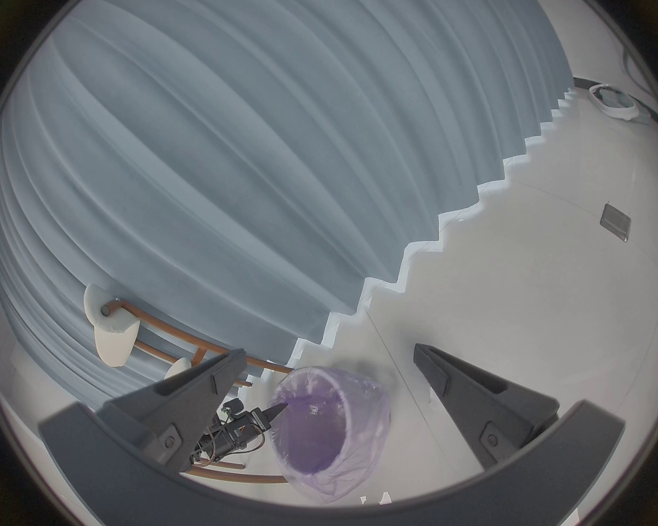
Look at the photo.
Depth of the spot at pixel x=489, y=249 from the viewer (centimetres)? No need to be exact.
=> approximately 43 centimetres
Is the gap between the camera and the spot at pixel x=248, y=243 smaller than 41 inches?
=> yes
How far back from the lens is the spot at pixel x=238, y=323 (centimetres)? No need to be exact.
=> approximately 59 centimetres
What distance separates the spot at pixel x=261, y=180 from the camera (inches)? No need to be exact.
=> approximately 16 inches
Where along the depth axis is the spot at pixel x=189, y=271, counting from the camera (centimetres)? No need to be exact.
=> approximately 39 centimetres
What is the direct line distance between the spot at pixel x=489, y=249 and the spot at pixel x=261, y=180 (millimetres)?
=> approximately 666 millimetres
